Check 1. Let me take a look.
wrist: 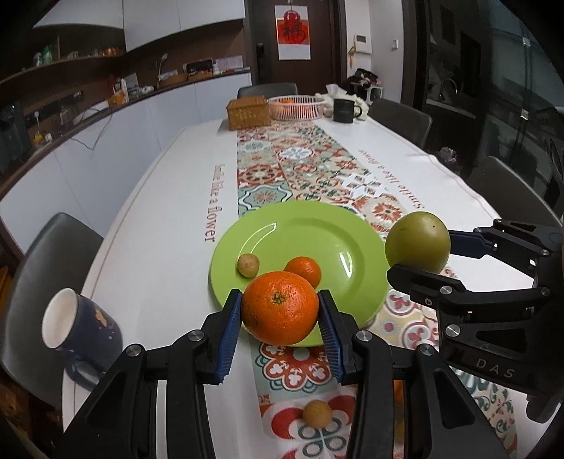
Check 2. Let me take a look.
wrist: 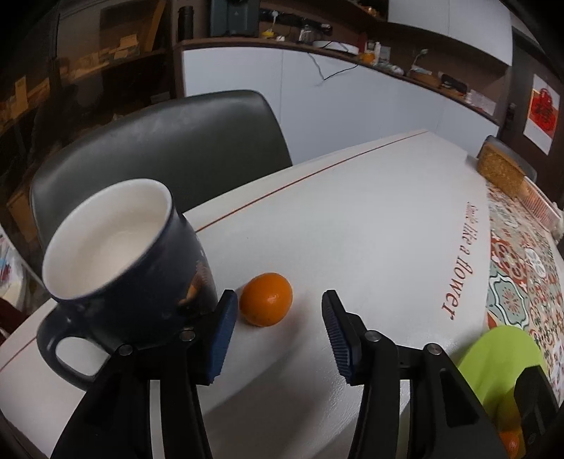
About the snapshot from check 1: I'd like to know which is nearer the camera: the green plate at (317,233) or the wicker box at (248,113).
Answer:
The green plate
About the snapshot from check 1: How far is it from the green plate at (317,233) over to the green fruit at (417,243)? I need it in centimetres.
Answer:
19.3 cm
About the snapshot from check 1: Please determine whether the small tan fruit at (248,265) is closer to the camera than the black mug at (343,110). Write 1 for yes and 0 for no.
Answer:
1
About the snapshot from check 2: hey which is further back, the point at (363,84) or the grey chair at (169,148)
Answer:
The point at (363,84)
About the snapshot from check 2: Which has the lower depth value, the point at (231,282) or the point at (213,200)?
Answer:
The point at (231,282)
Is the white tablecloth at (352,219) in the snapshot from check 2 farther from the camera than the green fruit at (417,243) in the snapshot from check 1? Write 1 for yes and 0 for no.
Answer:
1
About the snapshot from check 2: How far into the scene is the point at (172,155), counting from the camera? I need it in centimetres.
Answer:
23.0 cm
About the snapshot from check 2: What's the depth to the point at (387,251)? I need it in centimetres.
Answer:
18.5 cm
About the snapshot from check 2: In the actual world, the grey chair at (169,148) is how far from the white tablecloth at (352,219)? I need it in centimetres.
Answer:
23.1 cm
